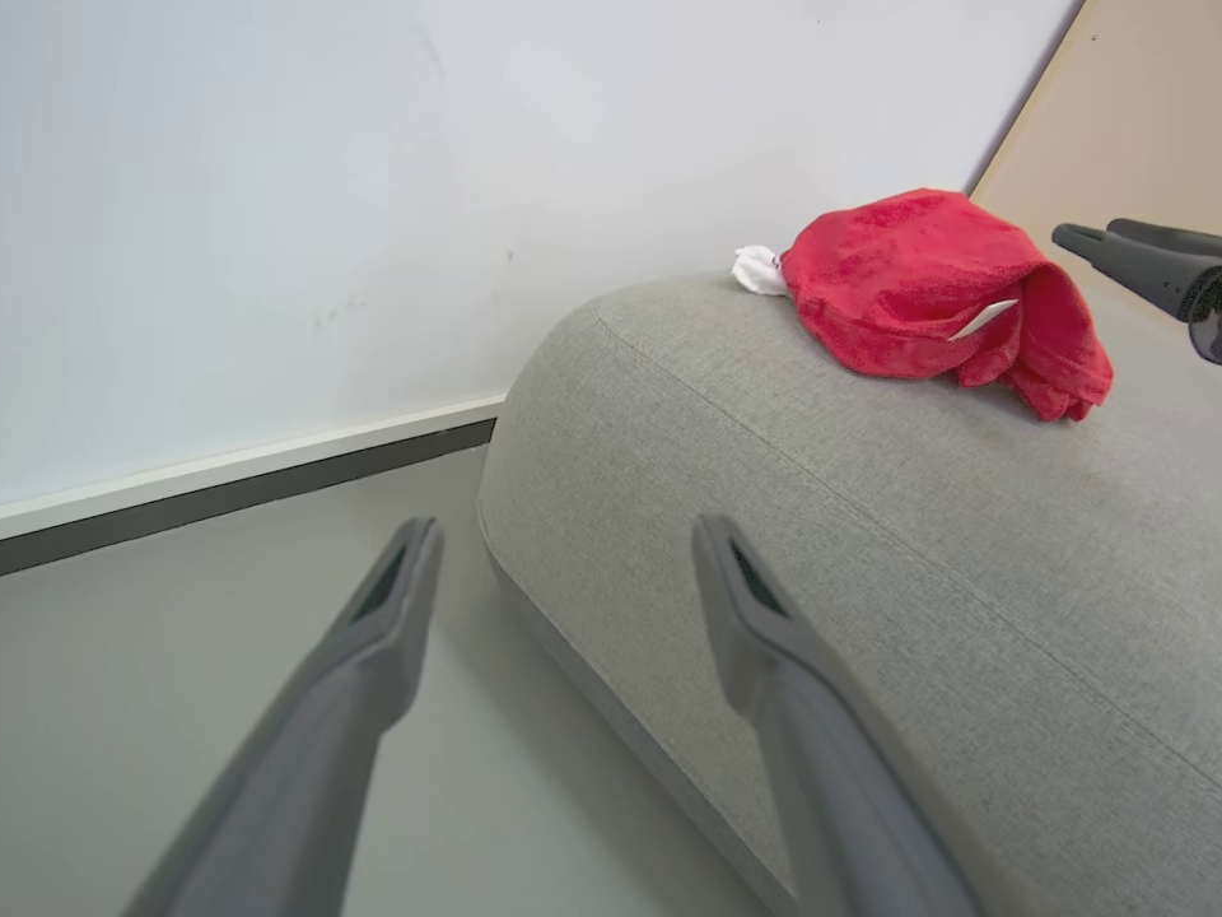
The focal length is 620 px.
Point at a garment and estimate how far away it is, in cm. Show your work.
Position in the image: (899, 265)
Edges: (788, 251), (1093, 330)
Apparent span = √((1093 - 788)² + (330 - 251)²) = 315 px
Real span ≈ 19.3 cm
Distance from the camera = focal length × real span / apparent span = 620 × 19.3 / 315 = 38.0 cm
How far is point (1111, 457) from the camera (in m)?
0.376
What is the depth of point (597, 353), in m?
0.430
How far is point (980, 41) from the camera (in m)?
1.027
